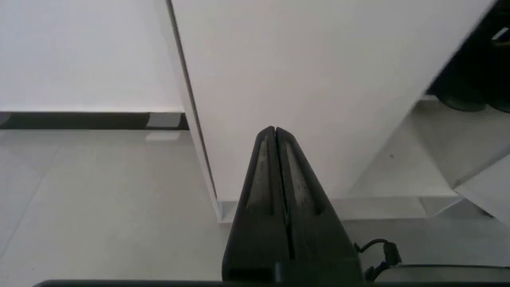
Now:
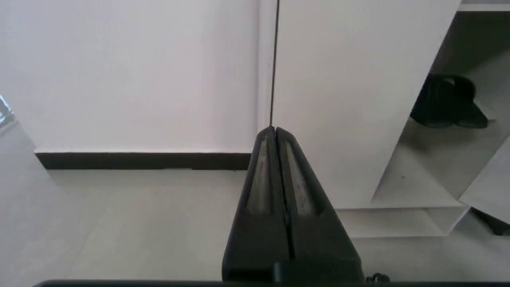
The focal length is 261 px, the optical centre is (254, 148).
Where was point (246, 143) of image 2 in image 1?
[211, 105]
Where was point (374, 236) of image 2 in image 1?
[350, 218]
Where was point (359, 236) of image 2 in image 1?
hidden
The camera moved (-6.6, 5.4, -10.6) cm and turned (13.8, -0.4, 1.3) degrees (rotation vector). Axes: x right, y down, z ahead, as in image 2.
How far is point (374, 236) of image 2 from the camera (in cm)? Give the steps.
In image 1: (350, 218)
Lens distortion: small
With the camera's turn undone = (350, 218) rotated by (-13.8, 0.4, -1.3) degrees = (364, 289)
Parallax in y = 289 - 236 = 53 px
Pixels from centre = 289 - 148 = 141 px
Depth = (focal length × move down - pixels from centre × move ahead) / parallax = (261 × 5.4 - 141 × (-10.6)) / 53 = (1409.4 - (-1494.6)) / 53 = 2904 / 53 = 54.8 cm
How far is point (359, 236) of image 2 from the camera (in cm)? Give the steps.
In image 1: hidden, so can't triangulate
Depth ≈ 55.3 cm
